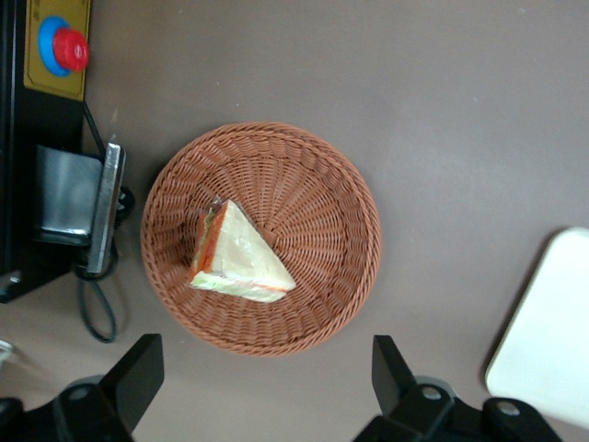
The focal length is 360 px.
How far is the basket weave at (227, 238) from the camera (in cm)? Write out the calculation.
Physical size ~ 28.9 cm
Edge pixels: (142, 238), (380, 238)
Size in pixels = 380 - 142 = 238 px
Depth = focal length * physical size / size in pixels = 360 * 28.9 / 238 = 43.7 cm
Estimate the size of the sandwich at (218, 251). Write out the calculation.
Physical size ~ 12.0 cm
Edge pixels: (197, 223), (256, 300)
Size in pixels = sqrt((256 - 197)**2 + (300 - 223)**2) = 97 px
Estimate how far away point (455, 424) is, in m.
0.10
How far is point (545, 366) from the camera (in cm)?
51.3
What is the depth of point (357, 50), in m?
0.44
